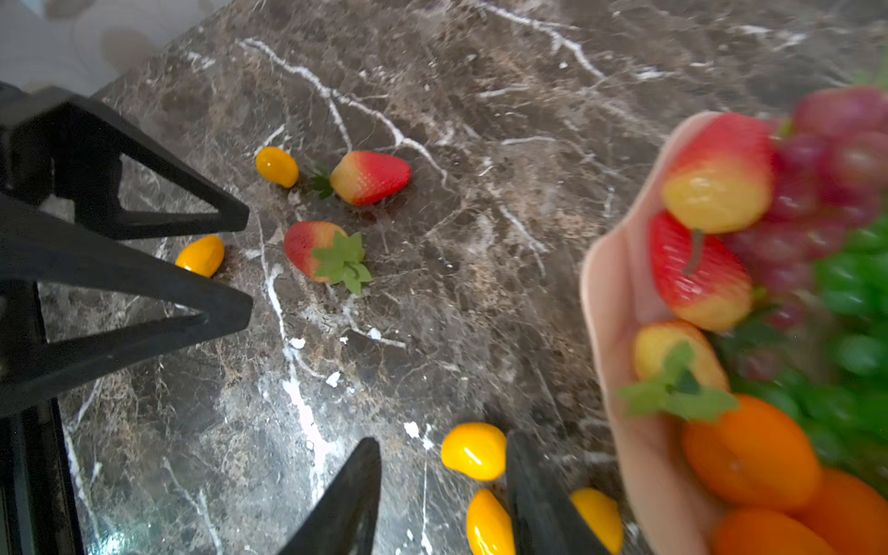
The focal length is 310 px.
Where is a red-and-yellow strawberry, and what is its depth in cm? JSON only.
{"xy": [719, 176], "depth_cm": 13.6}
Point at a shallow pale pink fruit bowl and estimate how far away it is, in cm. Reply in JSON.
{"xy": [676, 511], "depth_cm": 12.5}
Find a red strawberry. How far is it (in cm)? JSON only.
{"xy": [368, 176], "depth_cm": 23.1}
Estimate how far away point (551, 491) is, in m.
0.070
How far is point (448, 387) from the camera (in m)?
0.203
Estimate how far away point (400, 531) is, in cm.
18.2
